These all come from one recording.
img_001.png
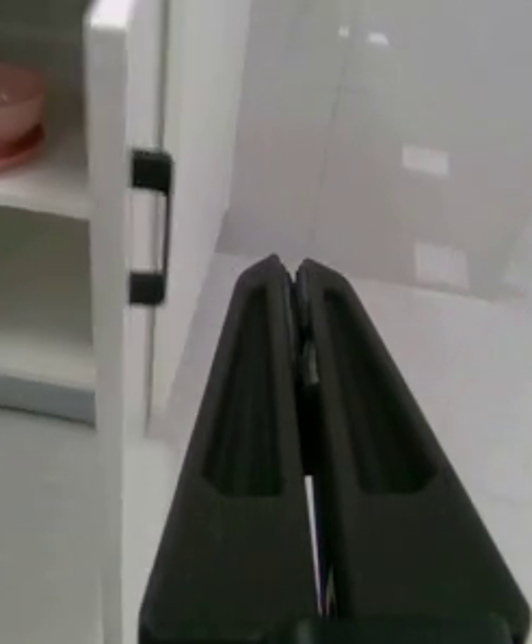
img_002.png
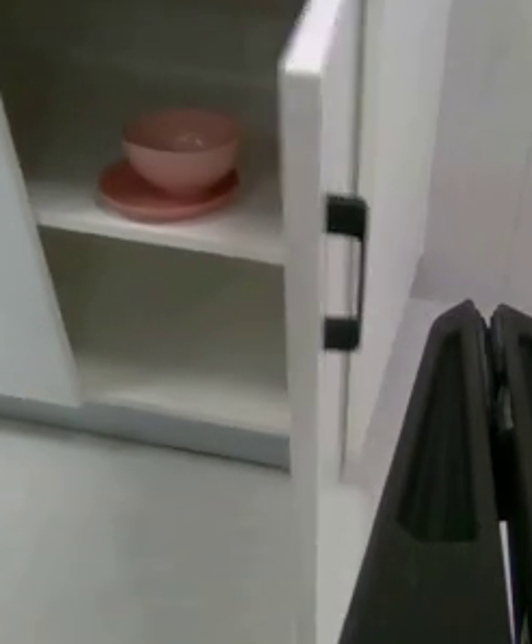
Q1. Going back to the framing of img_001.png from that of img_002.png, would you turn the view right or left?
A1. Right

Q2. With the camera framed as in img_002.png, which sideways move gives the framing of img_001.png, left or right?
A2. Right

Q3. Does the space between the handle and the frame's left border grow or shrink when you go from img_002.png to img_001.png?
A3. Shrink

